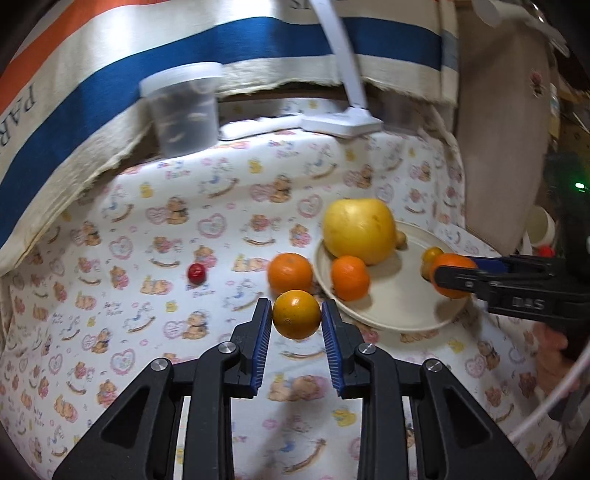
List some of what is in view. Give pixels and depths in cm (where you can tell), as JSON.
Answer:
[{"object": "beige wall panel", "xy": [498, 148]}, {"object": "cream plate", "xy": [402, 314], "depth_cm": 21.0}, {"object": "red cherry", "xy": [195, 272], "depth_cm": 25.6}, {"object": "small yellow-orange fruit", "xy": [296, 314], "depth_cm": 11.5}, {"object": "teddy-print cloth", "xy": [148, 259], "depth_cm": 25.5}, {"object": "lidded clear tub", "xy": [183, 111]}]

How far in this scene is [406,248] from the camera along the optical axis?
29.4 cm

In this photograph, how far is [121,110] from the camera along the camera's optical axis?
161mm

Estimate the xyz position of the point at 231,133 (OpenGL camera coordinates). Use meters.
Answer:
(-0.080, 0.146, -0.260)

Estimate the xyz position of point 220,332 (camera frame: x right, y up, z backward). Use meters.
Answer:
(-0.073, -0.086, -0.207)

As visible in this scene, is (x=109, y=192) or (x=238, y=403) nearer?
(x=238, y=403)

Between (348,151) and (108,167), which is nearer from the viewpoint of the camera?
(108,167)

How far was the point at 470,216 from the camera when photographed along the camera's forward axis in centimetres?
35.6

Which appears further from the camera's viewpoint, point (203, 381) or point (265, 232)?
point (265, 232)

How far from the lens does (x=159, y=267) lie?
0.861 ft

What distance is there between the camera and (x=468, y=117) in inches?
11.19

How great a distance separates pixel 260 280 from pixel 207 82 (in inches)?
9.56

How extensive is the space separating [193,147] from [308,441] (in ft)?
1.011

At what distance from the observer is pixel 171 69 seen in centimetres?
15.7

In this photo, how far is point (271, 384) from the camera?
0.163 meters

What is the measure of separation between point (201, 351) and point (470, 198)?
50.9 centimetres

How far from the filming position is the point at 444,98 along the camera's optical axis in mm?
226

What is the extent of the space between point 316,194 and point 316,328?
218 millimetres
